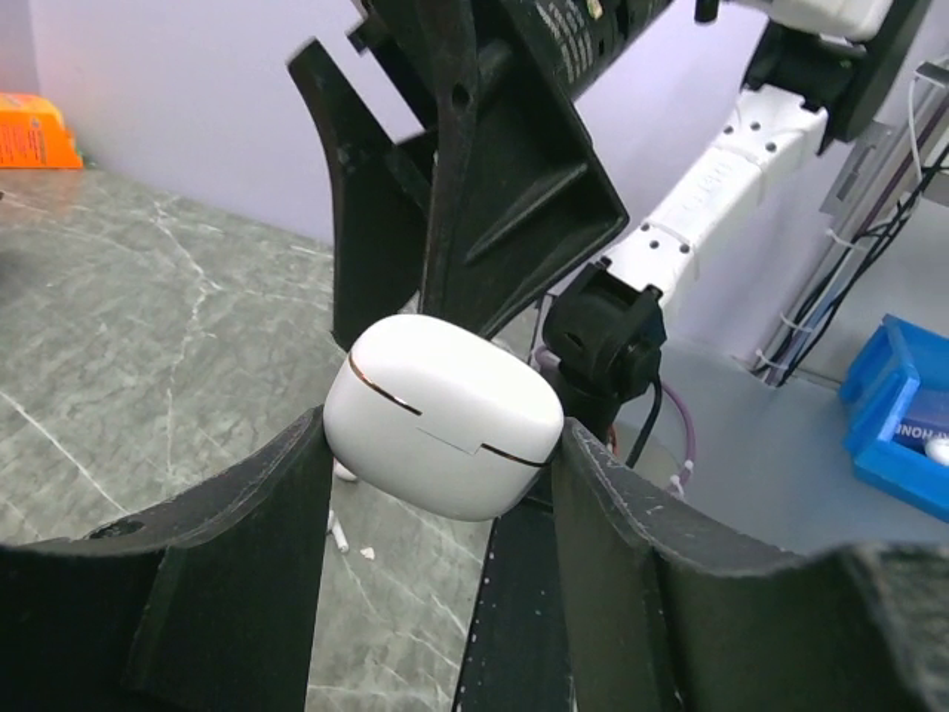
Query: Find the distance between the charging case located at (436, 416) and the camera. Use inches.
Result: About 4.9 in.
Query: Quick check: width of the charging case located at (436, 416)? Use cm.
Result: Somewhere near 4.9 cm.
